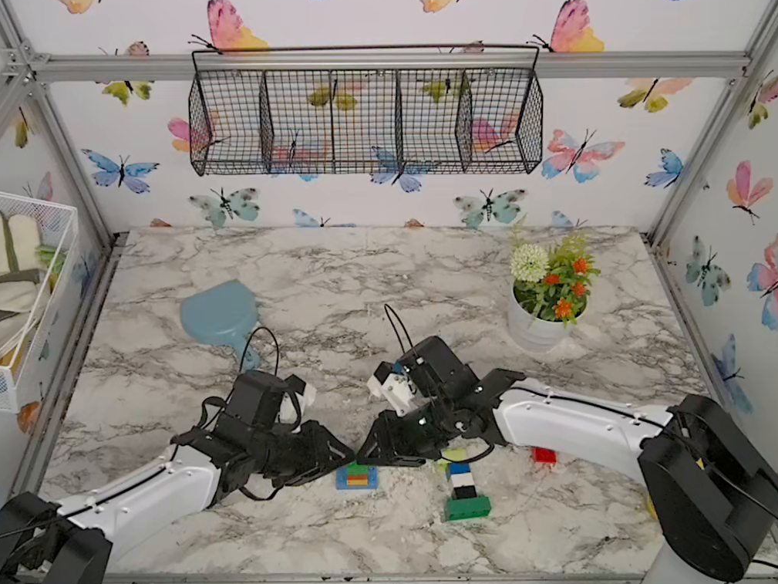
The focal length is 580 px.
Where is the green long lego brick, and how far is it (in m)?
(458, 508), 0.858 m
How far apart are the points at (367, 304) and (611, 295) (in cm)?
47.9
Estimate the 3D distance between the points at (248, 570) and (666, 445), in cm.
59.6
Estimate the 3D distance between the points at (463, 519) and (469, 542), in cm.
3.2
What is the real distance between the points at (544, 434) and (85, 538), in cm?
43.2
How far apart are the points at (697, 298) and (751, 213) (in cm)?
21.2
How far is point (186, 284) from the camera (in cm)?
115.6
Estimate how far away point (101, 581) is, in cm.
45.0
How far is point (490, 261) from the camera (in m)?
1.200
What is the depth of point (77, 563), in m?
0.429
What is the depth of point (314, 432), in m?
0.767
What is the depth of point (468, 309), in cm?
111.7
